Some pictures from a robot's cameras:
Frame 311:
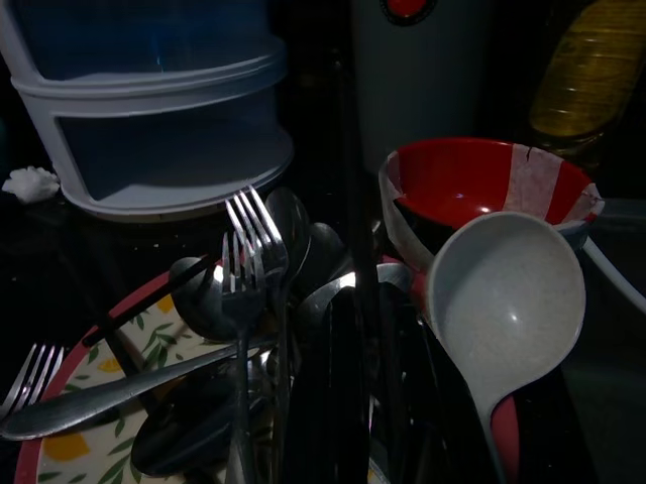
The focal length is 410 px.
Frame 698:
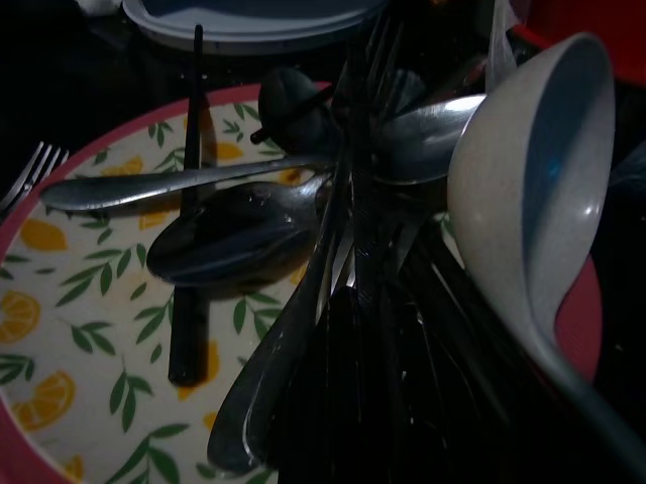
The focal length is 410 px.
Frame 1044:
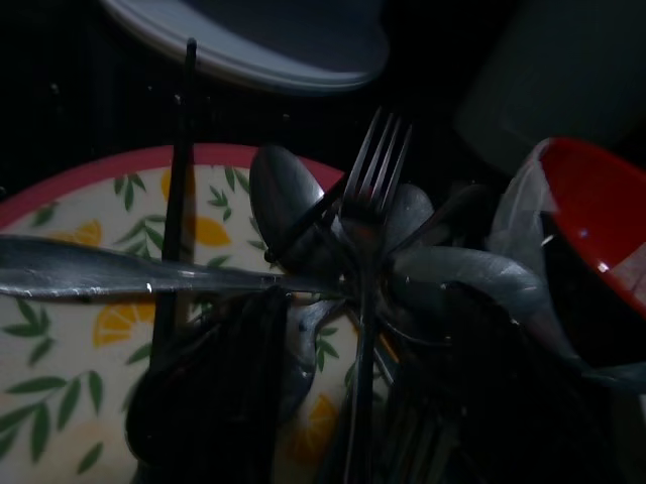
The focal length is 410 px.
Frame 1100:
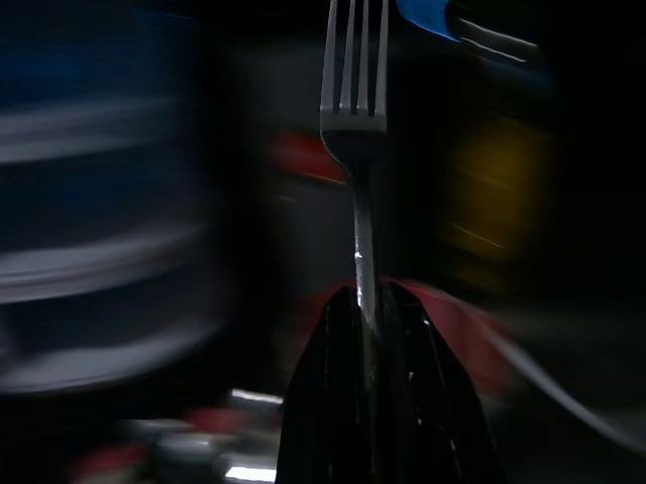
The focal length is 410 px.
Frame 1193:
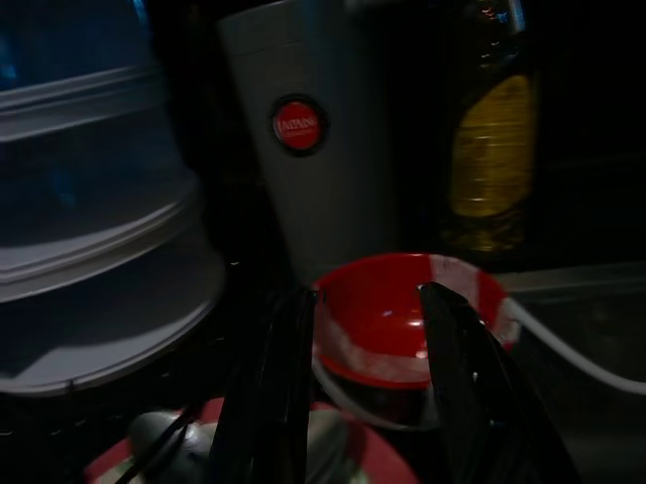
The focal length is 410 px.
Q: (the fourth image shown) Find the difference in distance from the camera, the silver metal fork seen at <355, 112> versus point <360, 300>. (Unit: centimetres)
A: 2.4
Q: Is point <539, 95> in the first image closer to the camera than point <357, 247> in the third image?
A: no
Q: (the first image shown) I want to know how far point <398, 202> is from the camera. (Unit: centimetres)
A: 23.1
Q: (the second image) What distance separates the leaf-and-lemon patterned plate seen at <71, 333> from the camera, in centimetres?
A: 13.5
